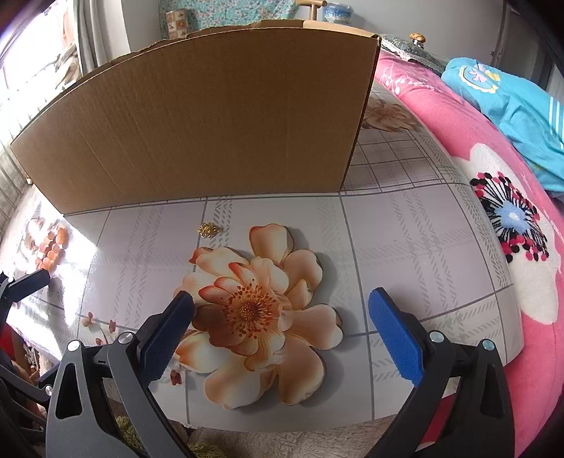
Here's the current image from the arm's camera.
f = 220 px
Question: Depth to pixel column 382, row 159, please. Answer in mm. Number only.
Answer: 172

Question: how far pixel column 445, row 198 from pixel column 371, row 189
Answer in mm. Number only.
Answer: 66

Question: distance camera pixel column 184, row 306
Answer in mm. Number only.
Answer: 97

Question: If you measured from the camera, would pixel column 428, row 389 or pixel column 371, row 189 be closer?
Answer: pixel column 428, row 389

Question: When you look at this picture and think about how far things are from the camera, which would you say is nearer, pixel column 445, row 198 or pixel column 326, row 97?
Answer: pixel column 326, row 97

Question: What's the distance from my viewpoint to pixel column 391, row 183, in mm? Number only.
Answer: 156

